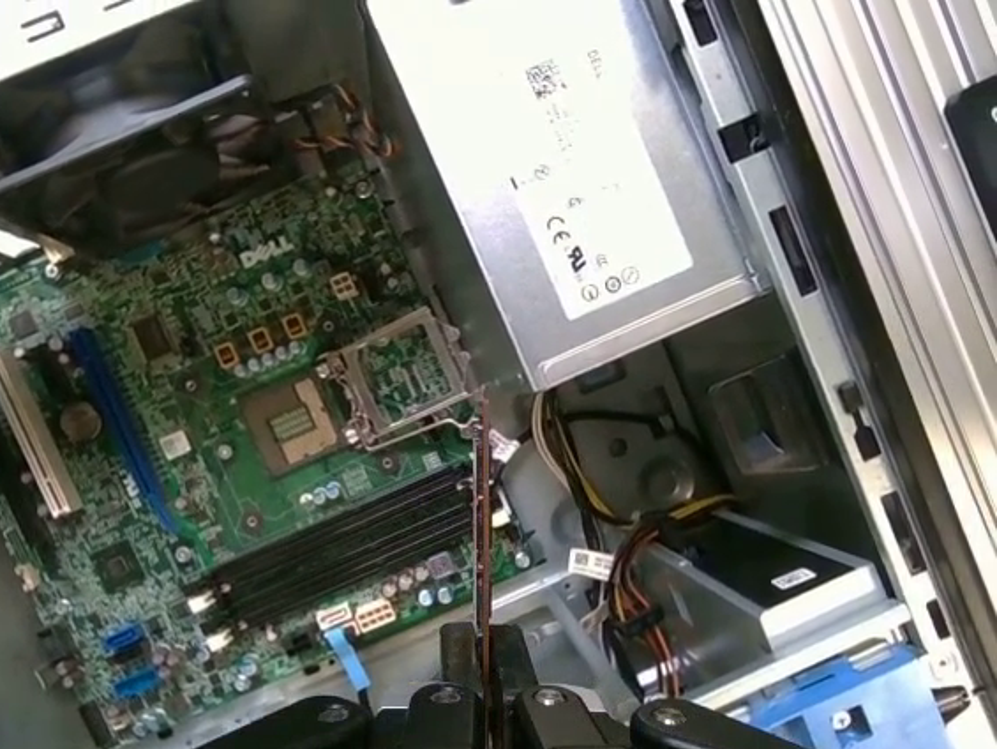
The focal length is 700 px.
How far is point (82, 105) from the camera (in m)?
0.21
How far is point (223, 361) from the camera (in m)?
0.35
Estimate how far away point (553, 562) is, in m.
0.37
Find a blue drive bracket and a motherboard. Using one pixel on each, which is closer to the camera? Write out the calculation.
Blue drive bracket: pixel (869, 716), depth: about 21.0 cm
Motherboard: pixel (210, 424), depth: about 35.3 cm
Comparison: 21.0 < 35.3
Closer: blue drive bracket
